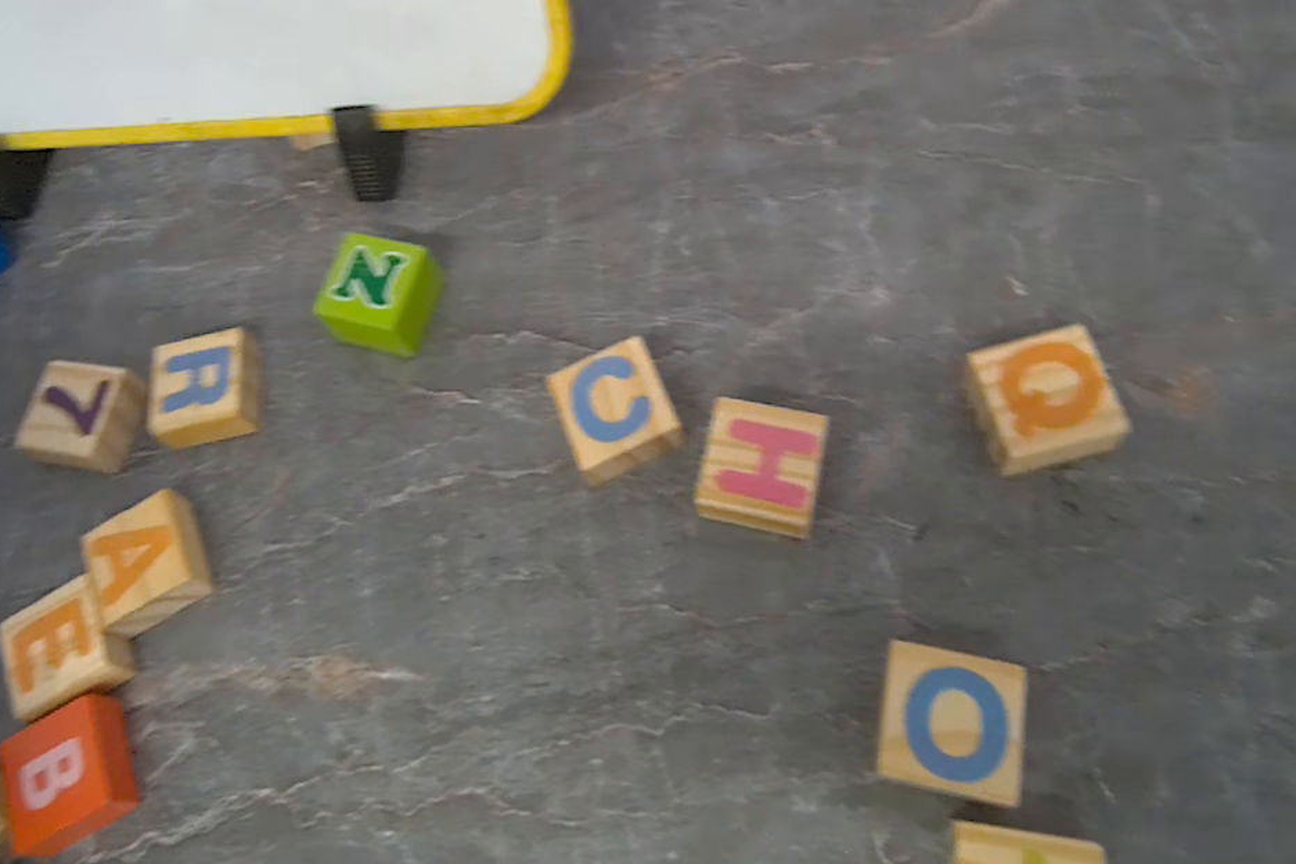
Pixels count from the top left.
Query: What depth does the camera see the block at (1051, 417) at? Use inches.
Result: 9.4 in
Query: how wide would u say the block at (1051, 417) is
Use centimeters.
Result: 3.3 cm
